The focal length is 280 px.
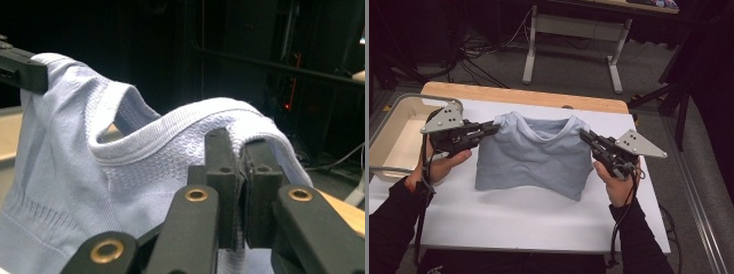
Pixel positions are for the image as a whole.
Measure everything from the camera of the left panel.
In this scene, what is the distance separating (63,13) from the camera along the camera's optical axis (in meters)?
1.158

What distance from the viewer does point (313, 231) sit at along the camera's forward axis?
2.20 inches

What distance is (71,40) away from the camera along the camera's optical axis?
1.222 metres

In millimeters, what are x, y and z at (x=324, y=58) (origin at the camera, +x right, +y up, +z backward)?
(928, 514, -1709)

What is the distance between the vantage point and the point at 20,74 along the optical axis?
0.717ft

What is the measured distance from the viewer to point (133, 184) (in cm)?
14.5

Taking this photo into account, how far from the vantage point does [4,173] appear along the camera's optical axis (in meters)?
0.377

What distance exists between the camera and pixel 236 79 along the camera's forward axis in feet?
5.162

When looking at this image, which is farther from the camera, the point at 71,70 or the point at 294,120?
the point at 294,120

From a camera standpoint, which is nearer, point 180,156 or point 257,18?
point 180,156

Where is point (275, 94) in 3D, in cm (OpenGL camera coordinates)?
(65.3, 30.0, -185.9)

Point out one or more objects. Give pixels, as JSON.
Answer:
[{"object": "knit band", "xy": [238, 122]}]

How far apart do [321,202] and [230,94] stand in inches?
62.89

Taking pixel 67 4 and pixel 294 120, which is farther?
pixel 294 120

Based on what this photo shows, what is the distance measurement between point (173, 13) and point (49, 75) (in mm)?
1430

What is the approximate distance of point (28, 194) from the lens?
0.223 meters

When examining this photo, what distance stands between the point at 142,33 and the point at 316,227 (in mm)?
1485

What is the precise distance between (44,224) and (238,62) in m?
1.190
